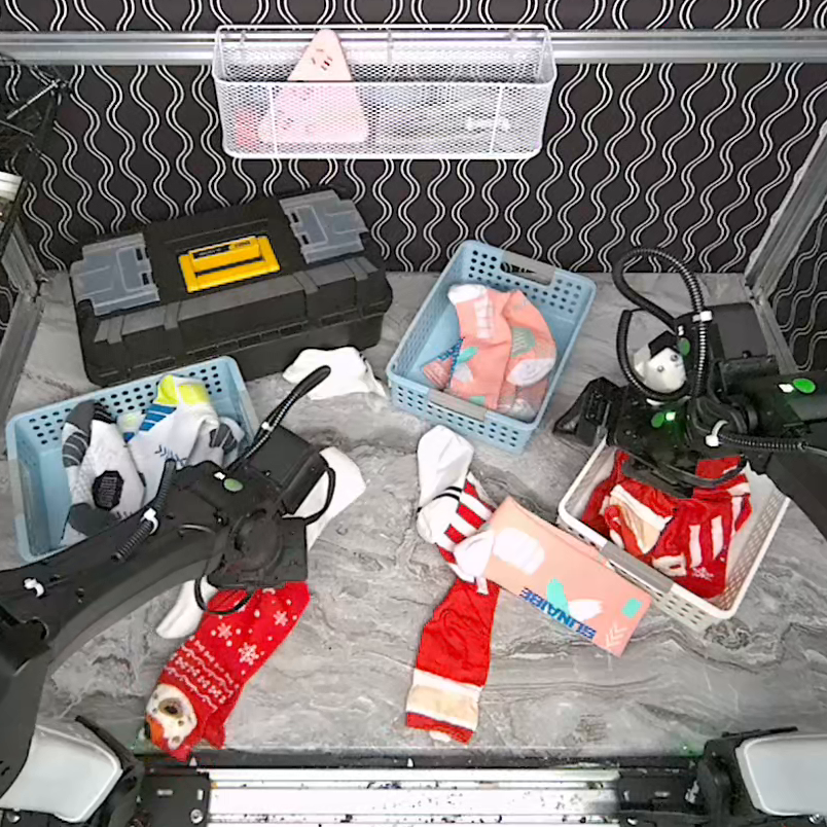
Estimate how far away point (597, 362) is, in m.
1.126
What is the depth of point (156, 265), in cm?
100.0
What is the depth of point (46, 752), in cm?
54.2
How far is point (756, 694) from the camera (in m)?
0.844
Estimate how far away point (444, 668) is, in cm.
84.8
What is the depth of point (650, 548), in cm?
87.1
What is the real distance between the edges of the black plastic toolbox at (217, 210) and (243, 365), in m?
0.211
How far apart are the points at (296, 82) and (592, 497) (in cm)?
62.7
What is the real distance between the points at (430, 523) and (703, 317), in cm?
41.3
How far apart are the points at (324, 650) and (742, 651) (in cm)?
47.0
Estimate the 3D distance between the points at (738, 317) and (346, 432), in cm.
54.0
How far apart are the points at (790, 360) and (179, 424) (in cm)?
93.0
